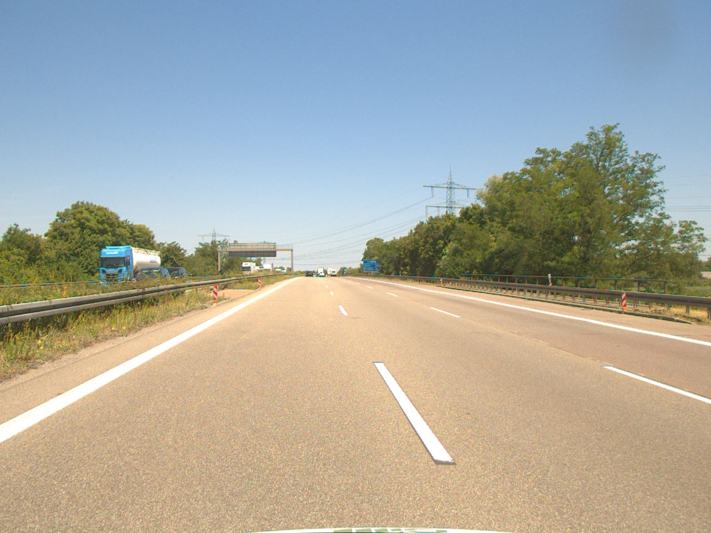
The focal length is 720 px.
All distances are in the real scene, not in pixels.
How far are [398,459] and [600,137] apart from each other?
204 ft

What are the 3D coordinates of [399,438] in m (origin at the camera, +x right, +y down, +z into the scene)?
(0.40, 1.48, 6.52)

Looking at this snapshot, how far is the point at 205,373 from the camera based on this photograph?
33.9 ft

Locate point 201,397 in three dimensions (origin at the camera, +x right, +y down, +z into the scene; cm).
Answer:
(-180, 147, 841)

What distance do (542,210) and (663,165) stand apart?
1305cm

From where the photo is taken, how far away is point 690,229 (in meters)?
57.7

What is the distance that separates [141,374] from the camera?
405 inches

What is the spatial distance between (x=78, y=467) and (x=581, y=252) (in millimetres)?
54873

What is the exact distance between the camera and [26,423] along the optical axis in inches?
275

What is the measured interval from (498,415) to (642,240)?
54.2m

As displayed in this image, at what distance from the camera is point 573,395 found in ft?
29.0

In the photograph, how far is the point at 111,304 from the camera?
63.0 ft

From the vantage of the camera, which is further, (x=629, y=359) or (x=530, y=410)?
(x=629, y=359)

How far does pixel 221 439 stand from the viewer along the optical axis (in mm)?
6417

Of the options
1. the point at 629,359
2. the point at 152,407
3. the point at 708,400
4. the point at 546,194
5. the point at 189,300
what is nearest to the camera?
the point at 152,407

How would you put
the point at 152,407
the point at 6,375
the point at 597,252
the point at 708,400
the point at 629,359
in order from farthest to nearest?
the point at 597,252 > the point at 629,359 > the point at 6,375 > the point at 708,400 > the point at 152,407

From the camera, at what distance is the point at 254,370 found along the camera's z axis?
10594 mm

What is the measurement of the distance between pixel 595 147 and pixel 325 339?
50245 mm

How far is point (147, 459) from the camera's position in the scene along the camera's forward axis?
575cm

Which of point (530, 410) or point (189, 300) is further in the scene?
point (189, 300)

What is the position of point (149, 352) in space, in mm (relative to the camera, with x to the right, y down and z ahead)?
(-3675, 1455, 12828)

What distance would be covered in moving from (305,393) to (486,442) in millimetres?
2824

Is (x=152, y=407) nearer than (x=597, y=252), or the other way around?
(x=152, y=407)
